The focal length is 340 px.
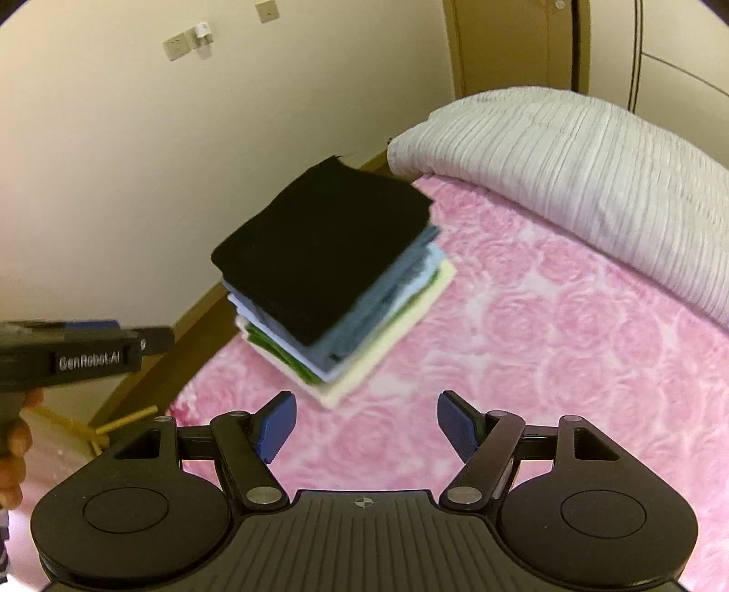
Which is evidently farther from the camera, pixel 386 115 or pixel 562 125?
pixel 386 115

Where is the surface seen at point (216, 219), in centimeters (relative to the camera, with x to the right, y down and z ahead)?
(-60.0, -31.9, 125.1)

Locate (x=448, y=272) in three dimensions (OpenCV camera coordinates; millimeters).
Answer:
(158, -45, 619)

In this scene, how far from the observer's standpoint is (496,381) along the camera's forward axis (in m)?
0.501

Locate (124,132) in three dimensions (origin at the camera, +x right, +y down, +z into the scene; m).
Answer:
(-0.804, -0.570, 0.823)

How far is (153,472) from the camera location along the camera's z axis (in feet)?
0.177

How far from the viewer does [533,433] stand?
79 mm

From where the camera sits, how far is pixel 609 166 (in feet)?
1.864

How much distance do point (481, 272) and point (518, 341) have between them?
0.166 meters

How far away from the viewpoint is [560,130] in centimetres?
66.1

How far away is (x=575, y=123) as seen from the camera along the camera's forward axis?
0.660 metres

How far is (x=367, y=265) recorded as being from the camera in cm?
43.2

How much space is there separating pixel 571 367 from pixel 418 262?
0.319 meters

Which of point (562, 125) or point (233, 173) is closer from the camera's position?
point (562, 125)

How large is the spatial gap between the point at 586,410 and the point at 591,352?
0.112 metres

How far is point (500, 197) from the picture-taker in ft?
2.465

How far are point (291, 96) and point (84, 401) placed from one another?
161.6 centimetres

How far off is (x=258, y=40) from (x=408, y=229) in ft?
3.752

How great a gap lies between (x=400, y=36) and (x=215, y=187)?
4.245 feet

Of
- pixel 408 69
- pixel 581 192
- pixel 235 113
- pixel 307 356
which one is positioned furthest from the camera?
pixel 408 69

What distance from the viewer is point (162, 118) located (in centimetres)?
89.9

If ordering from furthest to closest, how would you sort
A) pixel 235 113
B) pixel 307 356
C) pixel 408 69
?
pixel 408 69 > pixel 235 113 > pixel 307 356

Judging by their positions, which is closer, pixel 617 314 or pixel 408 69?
pixel 617 314
